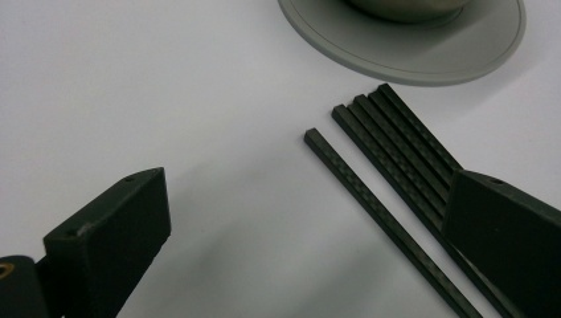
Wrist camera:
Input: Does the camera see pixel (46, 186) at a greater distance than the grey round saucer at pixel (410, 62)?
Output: No.
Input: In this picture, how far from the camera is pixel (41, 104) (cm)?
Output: 13.7
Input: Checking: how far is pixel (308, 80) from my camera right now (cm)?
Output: 15.1
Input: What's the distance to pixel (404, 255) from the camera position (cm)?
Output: 11.5
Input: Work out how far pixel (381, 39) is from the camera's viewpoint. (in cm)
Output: 16.1
